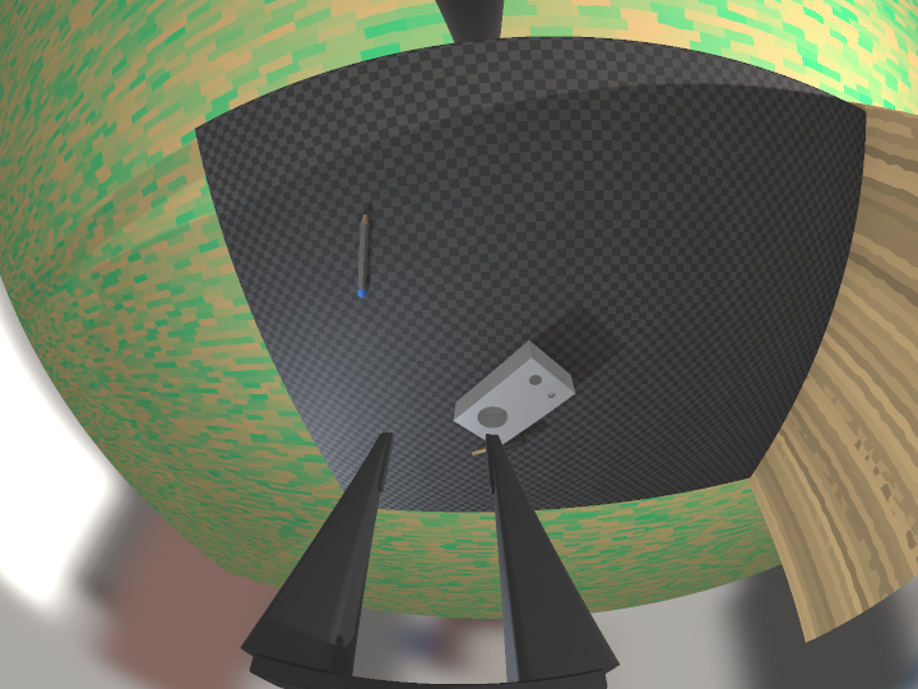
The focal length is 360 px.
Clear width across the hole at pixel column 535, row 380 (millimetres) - 15 mm
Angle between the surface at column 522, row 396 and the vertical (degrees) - 90 degrees
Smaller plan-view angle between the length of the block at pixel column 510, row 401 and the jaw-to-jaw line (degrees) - 51 degrees
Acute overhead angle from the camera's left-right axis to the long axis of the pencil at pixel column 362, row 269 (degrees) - 81 degrees
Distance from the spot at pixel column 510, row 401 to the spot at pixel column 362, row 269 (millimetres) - 231 mm
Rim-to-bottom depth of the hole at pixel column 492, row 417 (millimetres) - 26 mm
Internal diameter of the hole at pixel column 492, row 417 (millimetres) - 39 mm
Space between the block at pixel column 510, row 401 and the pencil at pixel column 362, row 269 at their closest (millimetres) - 181 mm
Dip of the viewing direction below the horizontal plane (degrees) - 56 degrees
